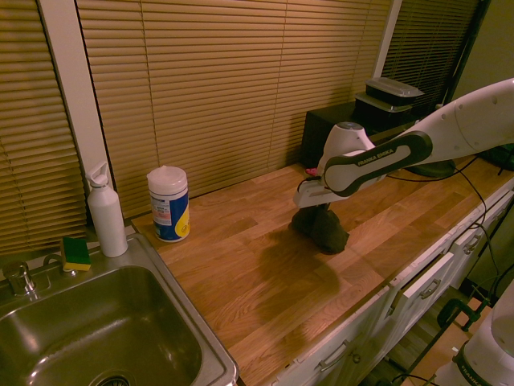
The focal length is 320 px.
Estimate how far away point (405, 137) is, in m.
0.62
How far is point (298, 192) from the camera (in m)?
0.90
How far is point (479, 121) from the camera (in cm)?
54.7
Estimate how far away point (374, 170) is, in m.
0.68
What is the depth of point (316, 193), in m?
0.91
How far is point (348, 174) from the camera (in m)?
0.72
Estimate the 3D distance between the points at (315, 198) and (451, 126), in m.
0.41
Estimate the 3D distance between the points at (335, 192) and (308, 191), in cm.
13.9
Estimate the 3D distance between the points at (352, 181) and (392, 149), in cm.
11.2
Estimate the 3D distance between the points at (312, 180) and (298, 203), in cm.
7.5
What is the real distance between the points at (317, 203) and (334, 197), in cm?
6.0
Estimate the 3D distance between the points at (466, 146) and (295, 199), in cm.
43.9
